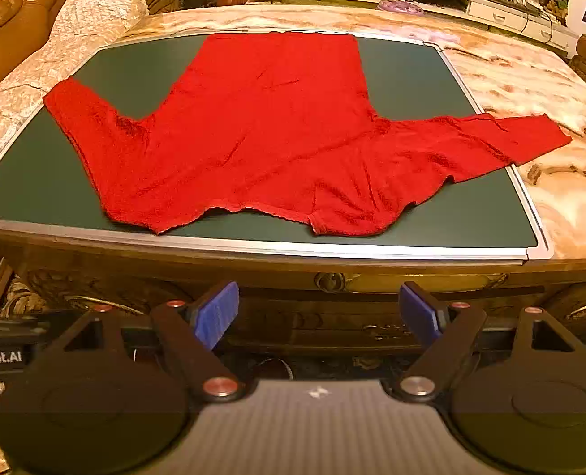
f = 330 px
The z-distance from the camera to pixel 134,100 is 21.3 in.
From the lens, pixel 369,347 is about 26.0 in away.
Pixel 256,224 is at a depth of 14.7 in.
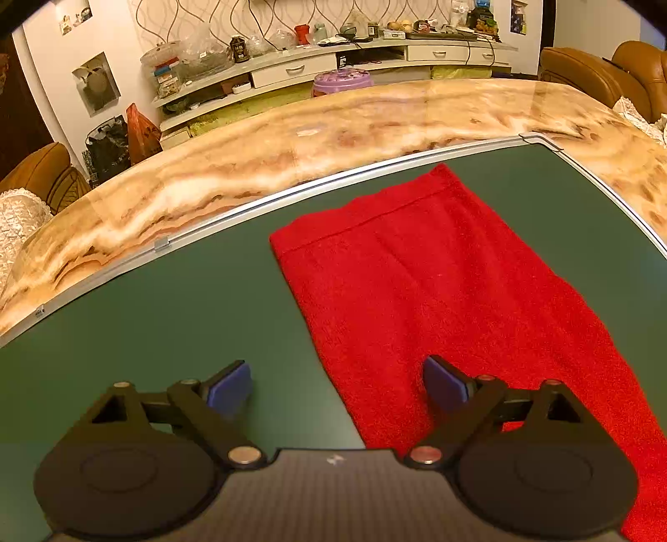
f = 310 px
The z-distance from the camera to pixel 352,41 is 54.2 in.
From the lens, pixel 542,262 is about 7.6 in away.
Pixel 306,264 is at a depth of 8.6 in.
